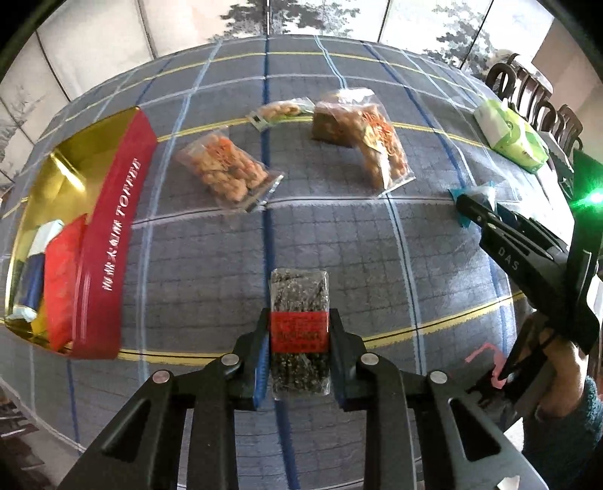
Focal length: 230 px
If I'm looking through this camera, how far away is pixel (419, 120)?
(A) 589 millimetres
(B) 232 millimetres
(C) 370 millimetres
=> B
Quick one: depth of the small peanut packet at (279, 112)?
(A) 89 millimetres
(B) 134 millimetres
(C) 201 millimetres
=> C
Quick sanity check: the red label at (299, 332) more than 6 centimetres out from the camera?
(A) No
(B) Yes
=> B
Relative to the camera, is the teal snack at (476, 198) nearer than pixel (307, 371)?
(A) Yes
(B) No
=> B
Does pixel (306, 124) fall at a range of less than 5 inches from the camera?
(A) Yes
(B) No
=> B
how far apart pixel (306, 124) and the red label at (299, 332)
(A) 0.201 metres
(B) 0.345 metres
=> A
